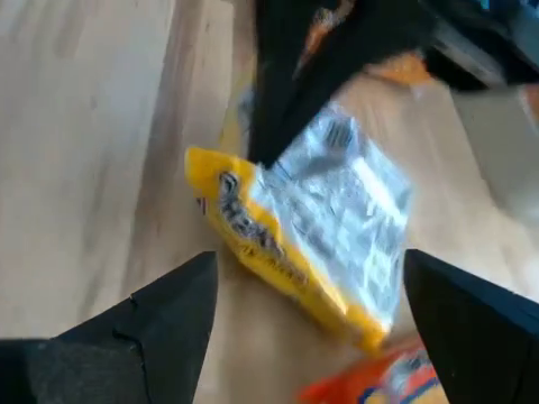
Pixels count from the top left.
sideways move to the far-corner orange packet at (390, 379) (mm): 35 to the right
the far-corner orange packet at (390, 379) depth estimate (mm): 152
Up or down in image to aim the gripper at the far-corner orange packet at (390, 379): down
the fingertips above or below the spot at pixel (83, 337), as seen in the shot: above
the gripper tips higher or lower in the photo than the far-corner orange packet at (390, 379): higher
